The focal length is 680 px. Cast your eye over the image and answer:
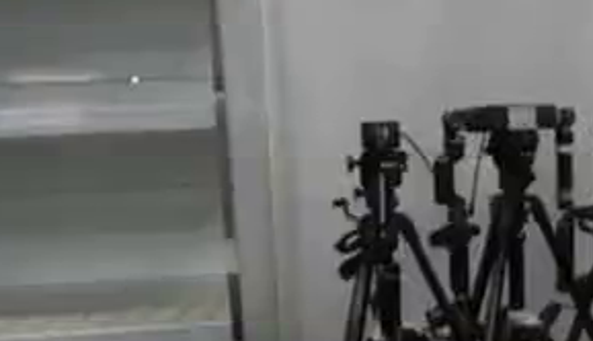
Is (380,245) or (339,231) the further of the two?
(339,231)

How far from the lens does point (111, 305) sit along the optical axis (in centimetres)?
137.2

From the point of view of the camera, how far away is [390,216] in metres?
1.172

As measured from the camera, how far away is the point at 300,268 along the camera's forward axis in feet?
5.692

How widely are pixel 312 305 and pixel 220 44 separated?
33.93 inches

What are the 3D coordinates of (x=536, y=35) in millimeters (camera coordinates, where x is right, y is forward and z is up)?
(620, 1726, 350)

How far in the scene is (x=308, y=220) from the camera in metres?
1.740

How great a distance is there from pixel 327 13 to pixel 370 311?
2.668ft

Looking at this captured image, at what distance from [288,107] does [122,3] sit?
425 millimetres

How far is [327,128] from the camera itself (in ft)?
5.722

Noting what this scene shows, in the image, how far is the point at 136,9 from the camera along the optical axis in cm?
160.7

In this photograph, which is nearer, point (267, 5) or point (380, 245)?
point (380, 245)

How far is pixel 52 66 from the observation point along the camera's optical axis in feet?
5.311

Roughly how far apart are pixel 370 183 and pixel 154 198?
1.727 ft

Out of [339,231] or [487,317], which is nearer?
[487,317]

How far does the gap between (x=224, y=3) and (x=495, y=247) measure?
668mm

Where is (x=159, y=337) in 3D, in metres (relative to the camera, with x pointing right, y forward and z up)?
(-0.224, 1.168, -0.280)

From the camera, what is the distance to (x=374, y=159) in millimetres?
1212

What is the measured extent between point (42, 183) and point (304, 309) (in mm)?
656

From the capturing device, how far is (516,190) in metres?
1.309

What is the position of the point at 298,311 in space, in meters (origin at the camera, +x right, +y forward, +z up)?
(0.007, 1.733, -0.357)
